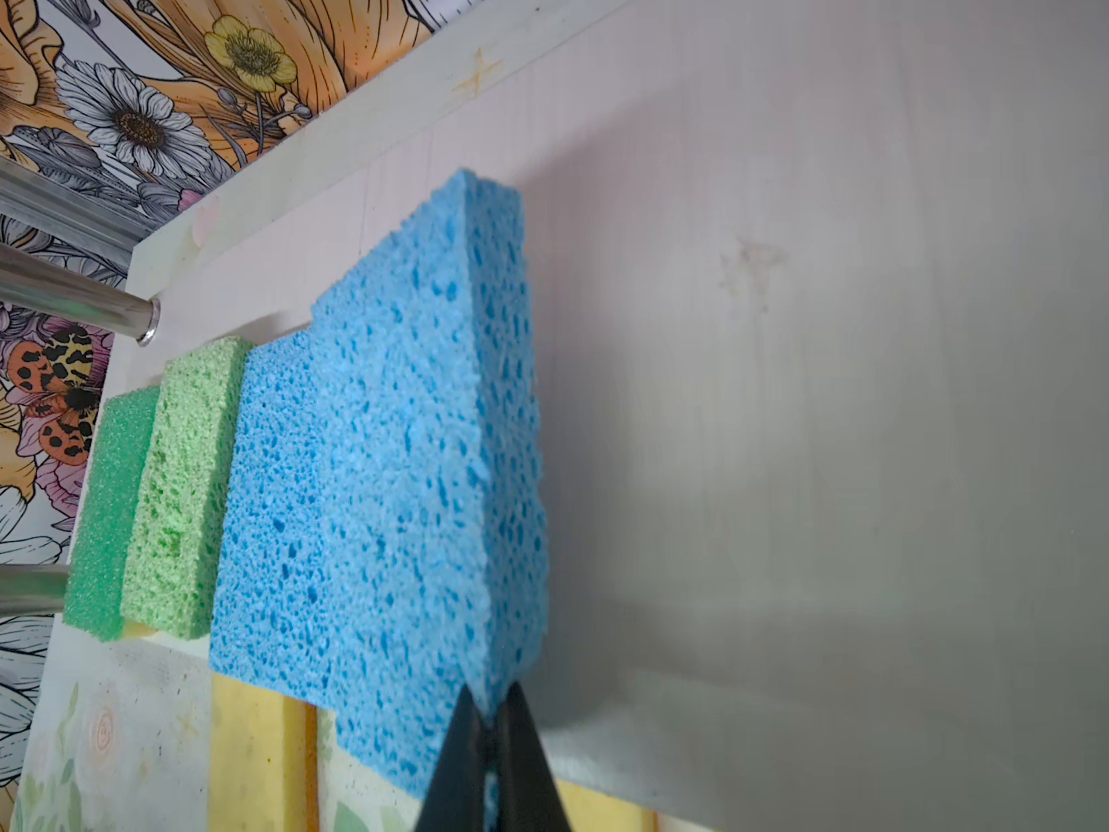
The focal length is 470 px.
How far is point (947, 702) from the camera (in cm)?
7.6
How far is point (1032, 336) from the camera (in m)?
0.079
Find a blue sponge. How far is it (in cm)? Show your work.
Pixel: (385, 593)
Endpoints: (362, 761), (431, 198)
Span in pixels = √((431 − 362)² + (761 − 198)²) = 567 px
Physical span ≈ 12.2 cm
Depth = focal length × physical span ÷ span in pixels = 470 × 12.2 ÷ 567 = 10.1 cm
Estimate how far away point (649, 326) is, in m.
0.117
